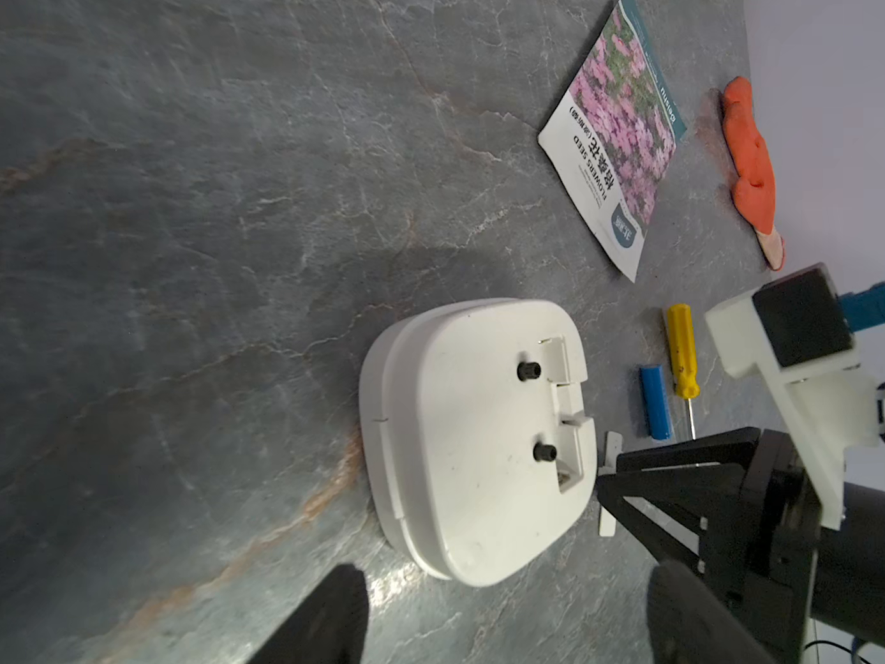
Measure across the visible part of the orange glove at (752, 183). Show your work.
Actual size ~ 18.8 cm
Opposite edges: (737, 77), (762, 250)
Size in the image = sqrt((762 - 737)**2 + (250 - 77)**2) = 175 px
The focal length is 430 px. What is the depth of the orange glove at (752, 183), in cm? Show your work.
Depth = focal length * actual size / size in the image = 430 * 18.8 / 175 = 46.2 cm
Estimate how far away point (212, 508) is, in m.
0.121
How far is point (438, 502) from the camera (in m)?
0.128
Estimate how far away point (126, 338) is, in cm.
11.0
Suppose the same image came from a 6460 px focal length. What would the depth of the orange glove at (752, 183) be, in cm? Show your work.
Depth = focal length * actual size / size in the image = 6460 * 18.8 / 175 = 694.0 cm
